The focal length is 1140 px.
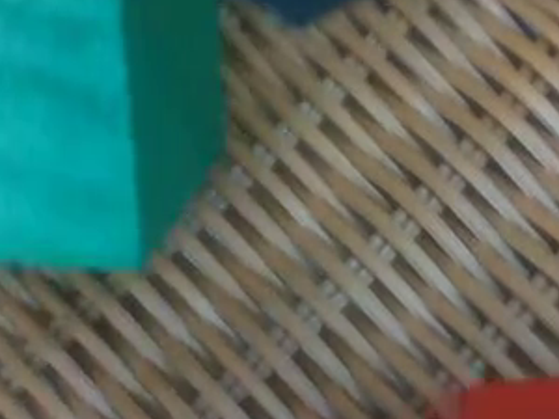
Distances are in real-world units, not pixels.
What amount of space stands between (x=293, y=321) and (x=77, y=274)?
36mm

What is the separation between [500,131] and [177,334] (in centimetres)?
6.1

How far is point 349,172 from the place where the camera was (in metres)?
0.187

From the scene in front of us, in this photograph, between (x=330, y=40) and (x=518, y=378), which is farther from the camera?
(x=330, y=40)

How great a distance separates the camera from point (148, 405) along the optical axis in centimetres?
17.6

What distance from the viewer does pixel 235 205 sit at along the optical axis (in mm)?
187

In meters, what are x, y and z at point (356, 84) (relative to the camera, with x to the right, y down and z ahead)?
(0.013, -0.021, 0.192)

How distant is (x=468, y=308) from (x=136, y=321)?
0.052 metres

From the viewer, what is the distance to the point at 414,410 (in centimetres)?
17.0

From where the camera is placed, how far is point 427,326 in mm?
175

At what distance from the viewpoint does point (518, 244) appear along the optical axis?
178 mm

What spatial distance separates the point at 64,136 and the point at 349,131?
6.8cm

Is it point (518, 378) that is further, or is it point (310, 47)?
point (310, 47)

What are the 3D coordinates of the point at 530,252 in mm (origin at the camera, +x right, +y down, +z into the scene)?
(39, 7, 177)

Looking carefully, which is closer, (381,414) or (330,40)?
(381,414)

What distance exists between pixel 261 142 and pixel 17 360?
0.053m

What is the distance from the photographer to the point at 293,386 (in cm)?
17.4

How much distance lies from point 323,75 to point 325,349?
0.155ft

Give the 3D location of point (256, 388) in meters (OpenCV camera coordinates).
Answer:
(-0.004, 0.028, 0.175)

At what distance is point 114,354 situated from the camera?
0.591 feet

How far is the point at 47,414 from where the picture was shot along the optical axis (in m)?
0.178
